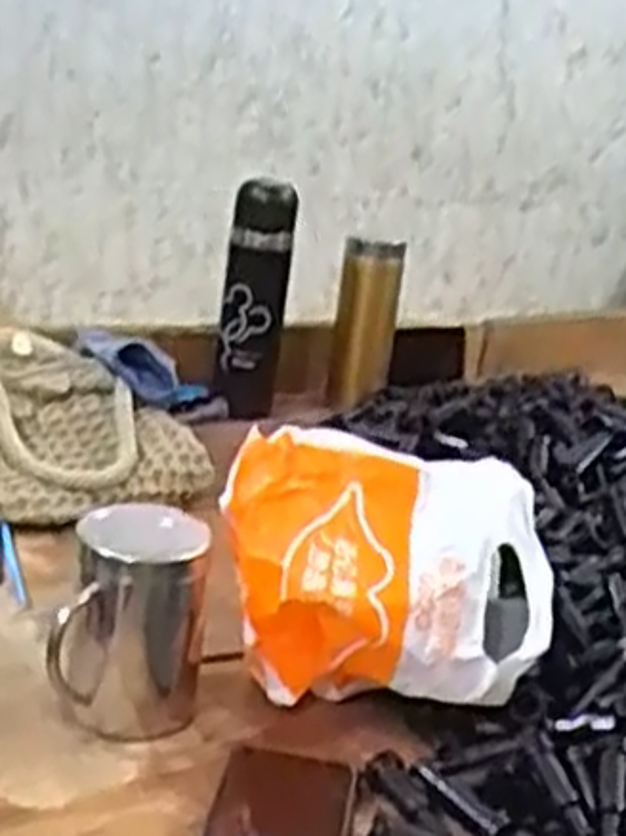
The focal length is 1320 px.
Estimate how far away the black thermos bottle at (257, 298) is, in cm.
130.6
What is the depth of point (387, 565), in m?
0.75
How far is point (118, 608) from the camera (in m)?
0.74
